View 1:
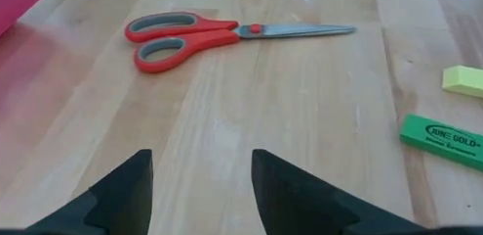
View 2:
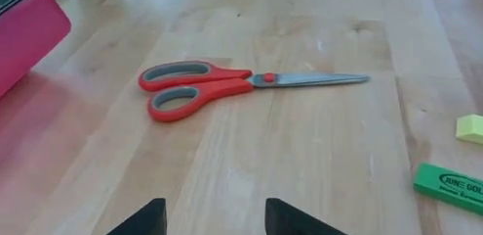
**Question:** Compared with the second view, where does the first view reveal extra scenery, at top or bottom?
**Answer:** bottom

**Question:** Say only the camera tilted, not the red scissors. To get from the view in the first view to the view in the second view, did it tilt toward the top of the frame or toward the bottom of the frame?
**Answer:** toward the top of the frame

